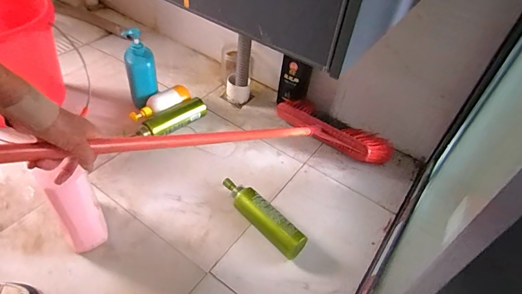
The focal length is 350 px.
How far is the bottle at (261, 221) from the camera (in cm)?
80.6
